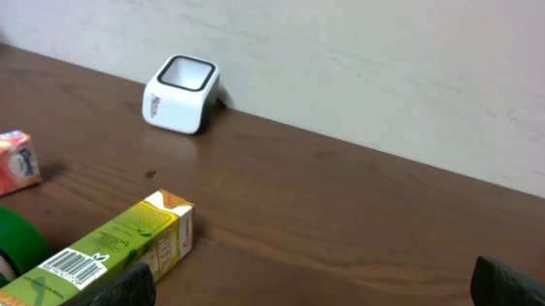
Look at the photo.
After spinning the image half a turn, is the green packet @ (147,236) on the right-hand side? yes
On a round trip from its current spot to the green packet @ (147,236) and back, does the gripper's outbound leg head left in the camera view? yes
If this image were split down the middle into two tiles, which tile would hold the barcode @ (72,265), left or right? left
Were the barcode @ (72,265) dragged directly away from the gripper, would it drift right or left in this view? left
